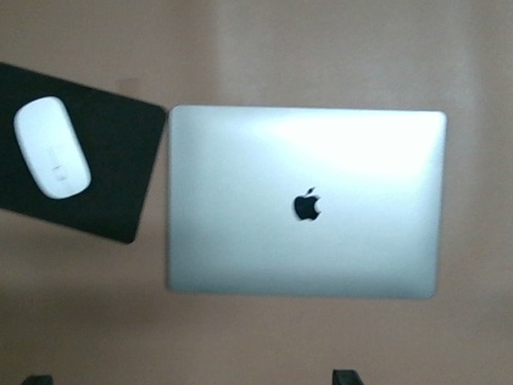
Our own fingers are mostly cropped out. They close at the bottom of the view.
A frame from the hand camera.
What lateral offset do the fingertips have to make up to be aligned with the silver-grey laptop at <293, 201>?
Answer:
Something like 8.5 centimetres right.
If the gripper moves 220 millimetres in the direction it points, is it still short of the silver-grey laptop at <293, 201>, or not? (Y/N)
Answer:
Y.
